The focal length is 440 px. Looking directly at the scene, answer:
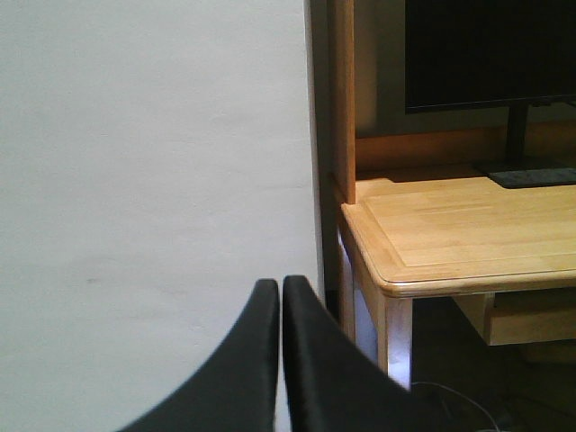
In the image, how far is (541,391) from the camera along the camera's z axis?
1.344m

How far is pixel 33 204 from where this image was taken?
83.8cm

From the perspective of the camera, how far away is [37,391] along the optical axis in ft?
3.235

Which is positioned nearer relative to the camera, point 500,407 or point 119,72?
point 119,72

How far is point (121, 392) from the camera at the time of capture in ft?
3.246

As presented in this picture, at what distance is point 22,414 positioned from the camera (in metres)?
1.010

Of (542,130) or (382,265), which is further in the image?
(542,130)

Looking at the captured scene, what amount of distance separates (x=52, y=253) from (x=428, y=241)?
2.274 ft

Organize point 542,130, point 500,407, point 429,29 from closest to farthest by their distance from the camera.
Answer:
point 429,29 < point 542,130 < point 500,407

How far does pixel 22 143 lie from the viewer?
79.9cm

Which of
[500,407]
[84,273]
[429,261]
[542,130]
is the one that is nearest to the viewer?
[429,261]

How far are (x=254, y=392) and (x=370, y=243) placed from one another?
637 mm

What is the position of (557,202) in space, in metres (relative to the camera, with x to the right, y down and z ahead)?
(0.484, 0.010, 0.786)

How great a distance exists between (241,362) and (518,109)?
1051mm

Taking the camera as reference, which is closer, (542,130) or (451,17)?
(451,17)

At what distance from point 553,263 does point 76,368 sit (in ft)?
3.008

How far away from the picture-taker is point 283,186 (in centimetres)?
84.0

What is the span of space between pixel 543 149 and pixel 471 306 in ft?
1.996

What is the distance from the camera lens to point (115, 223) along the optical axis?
2.806 ft

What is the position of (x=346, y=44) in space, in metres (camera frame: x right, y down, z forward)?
(0.117, -0.264, 0.782)

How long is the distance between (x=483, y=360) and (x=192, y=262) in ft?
3.557

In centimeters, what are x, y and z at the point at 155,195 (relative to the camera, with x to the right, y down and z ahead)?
(-23.2, -0.1, 84.0)

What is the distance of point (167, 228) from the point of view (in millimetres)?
861
